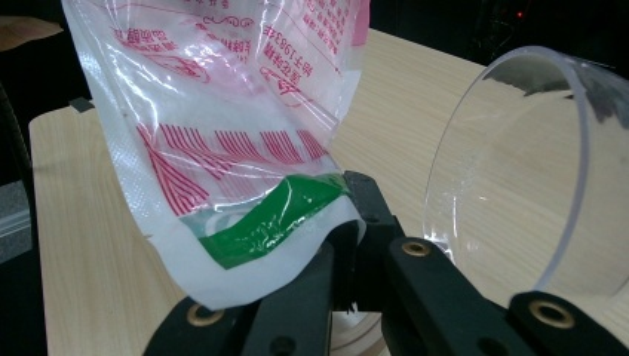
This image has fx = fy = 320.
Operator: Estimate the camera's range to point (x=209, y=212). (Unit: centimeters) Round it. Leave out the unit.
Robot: 7
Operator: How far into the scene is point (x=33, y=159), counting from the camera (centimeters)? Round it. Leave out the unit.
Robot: 37
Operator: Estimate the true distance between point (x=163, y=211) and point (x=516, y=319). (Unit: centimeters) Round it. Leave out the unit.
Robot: 7
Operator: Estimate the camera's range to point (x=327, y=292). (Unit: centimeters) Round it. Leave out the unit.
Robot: 6
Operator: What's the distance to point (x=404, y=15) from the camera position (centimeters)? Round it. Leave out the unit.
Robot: 146
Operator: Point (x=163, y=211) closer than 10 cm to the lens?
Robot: Yes.
